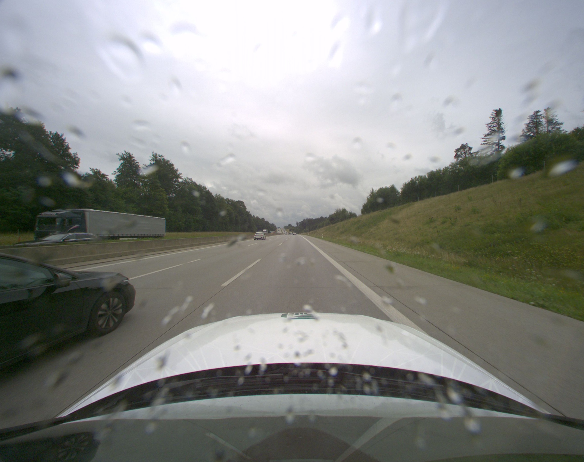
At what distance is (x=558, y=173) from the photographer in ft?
58.5

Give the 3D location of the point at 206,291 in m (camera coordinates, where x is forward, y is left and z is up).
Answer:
(5.67, 2.33, -1.58)

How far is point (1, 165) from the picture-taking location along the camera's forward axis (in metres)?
37.3

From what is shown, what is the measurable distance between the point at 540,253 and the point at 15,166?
65.3 m

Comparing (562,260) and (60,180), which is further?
(60,180)

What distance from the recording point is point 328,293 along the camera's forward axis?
5396 mm

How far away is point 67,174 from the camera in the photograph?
42135mm

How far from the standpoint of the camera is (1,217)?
33.6 meters

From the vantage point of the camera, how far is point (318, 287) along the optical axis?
5984 mm

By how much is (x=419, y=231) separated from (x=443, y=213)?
5.25 meters

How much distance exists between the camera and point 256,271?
838 centimetres

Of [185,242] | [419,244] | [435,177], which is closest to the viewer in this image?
[419,244]

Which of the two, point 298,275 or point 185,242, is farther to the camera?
point 185,242

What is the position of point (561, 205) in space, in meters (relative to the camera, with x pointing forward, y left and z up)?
(12.36, -15.01, 1.37)

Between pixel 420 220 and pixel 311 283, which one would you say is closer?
pixel 311 283

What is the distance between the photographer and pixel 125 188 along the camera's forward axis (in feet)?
219

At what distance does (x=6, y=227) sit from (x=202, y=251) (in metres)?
42.2

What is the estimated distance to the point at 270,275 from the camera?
7688 mm

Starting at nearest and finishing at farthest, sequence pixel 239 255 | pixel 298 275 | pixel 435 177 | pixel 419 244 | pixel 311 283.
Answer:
pixel 311 283
pixel 298 275
pixel 239 255
pixel 419 244
pixel 435 177

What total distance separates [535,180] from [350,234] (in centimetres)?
2579

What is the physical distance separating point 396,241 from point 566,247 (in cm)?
1250

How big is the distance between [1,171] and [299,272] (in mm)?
58070

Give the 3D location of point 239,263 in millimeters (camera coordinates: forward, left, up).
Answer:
(10592, 2734, -1614)
